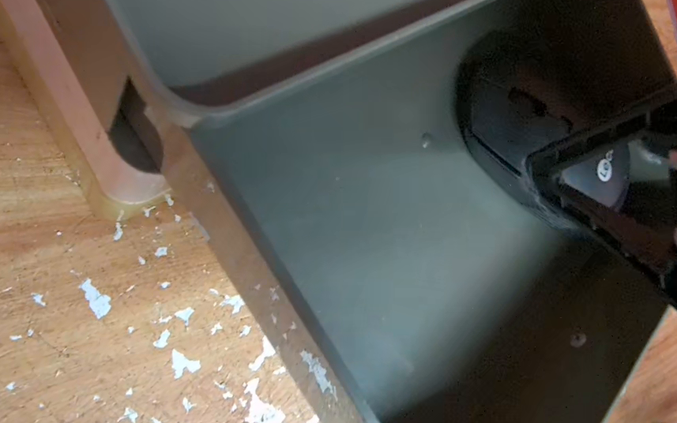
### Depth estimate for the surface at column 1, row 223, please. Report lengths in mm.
285 millimetres

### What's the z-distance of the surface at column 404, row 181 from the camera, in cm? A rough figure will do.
21 centimetres

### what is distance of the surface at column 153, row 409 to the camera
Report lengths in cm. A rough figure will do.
31 centimetres

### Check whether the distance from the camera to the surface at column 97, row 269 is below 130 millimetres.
No

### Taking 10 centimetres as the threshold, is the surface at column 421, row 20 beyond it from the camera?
Yes

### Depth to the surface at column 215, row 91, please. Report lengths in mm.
117 millimetres

